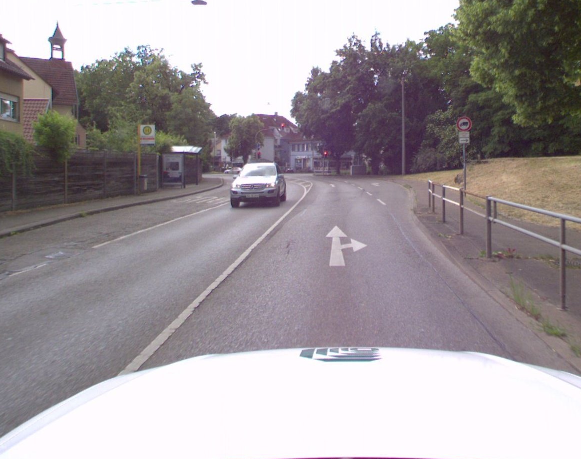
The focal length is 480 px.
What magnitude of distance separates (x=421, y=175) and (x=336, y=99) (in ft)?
60.8

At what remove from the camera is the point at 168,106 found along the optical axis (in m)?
47.6

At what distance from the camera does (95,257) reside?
9.01 metres

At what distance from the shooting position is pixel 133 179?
24.2 metres

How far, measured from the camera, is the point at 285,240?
10231mm

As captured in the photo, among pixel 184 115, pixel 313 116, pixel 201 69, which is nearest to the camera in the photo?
pixel 184 115

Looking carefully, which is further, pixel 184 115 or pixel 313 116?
pixel 313 116

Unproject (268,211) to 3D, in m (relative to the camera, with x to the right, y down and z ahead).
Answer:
(-0.67, -0.64, 16.83)

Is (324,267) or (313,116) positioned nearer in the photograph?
(324,267)

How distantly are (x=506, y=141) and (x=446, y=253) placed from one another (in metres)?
39.3

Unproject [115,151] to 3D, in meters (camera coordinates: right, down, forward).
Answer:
(-7.69, -3.50, 22.06)

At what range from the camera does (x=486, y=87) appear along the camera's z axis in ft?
41.0

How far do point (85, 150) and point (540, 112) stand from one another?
1650 centimetres

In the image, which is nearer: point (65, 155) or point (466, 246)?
point (466, 246)

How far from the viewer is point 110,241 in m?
11.0

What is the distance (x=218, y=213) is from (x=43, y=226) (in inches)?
216

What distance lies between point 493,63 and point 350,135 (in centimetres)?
5010

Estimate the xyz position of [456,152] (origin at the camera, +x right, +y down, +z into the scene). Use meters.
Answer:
(16.63, -7.47, 46.14)

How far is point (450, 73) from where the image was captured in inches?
1980

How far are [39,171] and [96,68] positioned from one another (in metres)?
64.8

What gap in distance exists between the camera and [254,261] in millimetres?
8128

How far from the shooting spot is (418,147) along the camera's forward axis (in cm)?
5240

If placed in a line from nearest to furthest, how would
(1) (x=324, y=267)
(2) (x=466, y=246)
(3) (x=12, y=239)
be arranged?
(1) (x=324, y=267)
(2) (x=466, y=246)
(3) (x=12, y=239)
